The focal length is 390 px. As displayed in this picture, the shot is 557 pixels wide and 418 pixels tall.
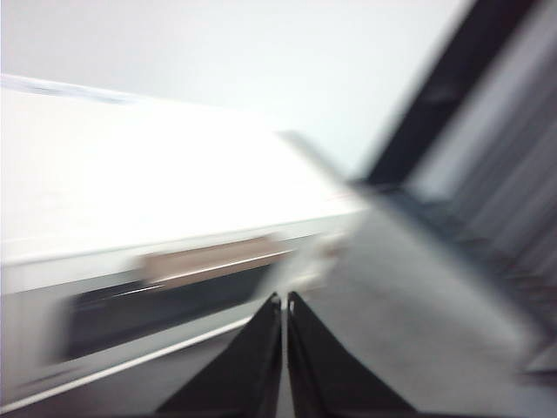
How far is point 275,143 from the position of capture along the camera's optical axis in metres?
0.50

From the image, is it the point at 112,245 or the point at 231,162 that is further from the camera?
the point at 231,162

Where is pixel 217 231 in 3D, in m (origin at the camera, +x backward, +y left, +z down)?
(-0.303, 0.052, 0.017)

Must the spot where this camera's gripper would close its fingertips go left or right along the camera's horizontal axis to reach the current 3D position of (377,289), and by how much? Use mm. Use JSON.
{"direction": "right", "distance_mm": 169}

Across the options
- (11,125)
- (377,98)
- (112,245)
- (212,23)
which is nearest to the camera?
(112,245)

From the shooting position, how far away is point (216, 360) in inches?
3.22

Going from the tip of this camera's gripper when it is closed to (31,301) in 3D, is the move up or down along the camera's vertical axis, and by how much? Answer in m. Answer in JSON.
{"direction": "down", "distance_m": 0.021}

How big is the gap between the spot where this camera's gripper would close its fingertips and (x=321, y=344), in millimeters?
37

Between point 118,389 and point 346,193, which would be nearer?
point 118,389

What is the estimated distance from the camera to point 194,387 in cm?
7.3

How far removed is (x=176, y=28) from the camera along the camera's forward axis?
653 millimetres

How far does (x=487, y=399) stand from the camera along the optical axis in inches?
24.71

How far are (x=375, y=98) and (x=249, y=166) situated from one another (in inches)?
34.03

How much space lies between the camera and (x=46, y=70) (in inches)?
22.28

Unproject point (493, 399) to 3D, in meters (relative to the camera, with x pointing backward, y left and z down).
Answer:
(-0.635, -0.334, 0.304)

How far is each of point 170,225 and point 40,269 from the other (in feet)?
0.29

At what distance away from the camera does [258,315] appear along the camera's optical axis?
0.10m

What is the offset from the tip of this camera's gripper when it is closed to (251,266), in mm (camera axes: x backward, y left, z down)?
(-191, 28, 16)

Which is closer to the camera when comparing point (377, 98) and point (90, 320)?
point (90, 320)

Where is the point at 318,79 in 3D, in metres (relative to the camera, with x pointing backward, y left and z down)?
(-0.965, -0.080, -0.317)

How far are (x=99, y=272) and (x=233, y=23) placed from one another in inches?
23.82

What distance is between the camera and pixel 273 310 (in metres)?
0.10

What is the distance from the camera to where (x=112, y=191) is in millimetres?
288

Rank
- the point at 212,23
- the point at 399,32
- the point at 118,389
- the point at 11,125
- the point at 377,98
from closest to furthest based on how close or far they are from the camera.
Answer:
the point at 11,125 → the point at 118,389 → the point at 212,23 → the point at 399,32 → the point at 377,98

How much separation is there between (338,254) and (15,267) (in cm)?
33.6

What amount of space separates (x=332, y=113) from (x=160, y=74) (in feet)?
1.76

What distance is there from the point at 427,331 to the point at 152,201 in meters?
0.58
